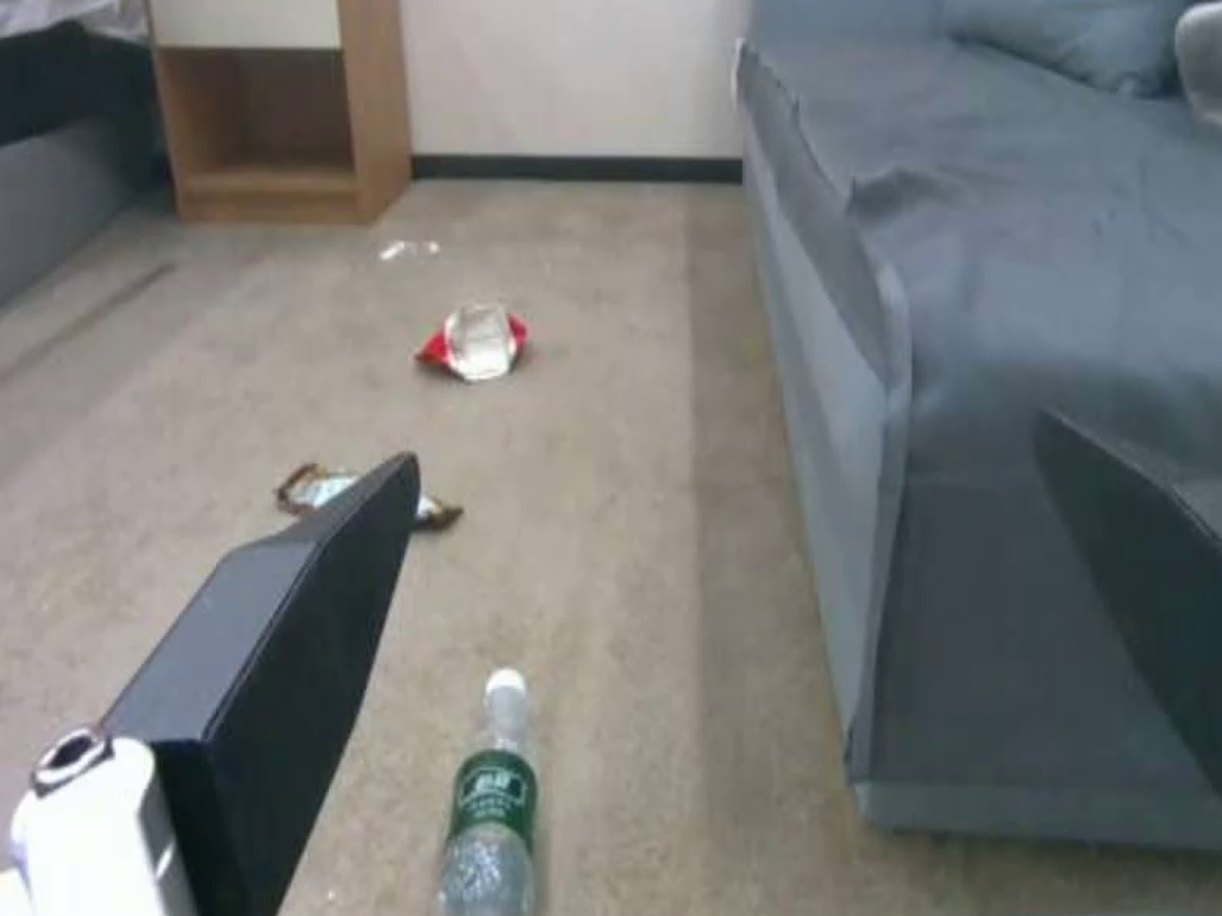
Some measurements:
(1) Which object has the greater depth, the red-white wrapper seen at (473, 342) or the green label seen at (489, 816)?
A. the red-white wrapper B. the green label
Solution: A
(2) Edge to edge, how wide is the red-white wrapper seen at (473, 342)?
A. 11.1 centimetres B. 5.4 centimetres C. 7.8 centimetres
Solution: A
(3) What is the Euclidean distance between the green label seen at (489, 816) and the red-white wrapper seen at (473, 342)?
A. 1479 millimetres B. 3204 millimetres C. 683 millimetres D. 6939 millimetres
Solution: C
